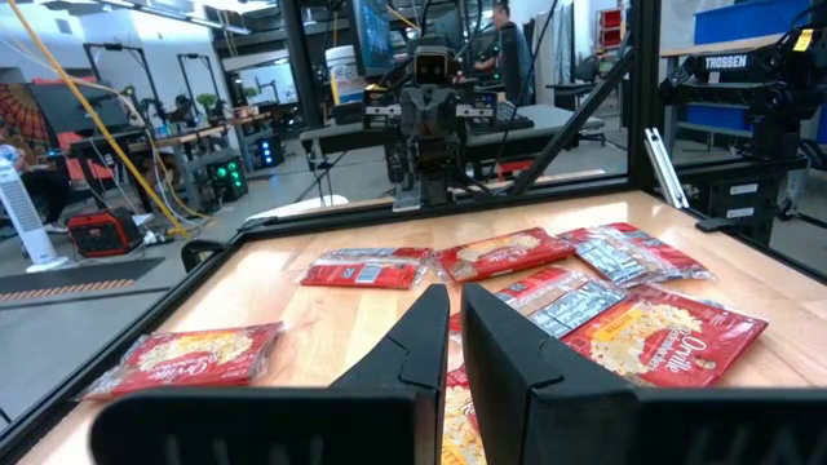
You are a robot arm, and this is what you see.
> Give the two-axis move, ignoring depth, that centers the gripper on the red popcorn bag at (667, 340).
right by 19.7 cm and down by 14.4 cm
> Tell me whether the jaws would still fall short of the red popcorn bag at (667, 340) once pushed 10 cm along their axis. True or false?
true
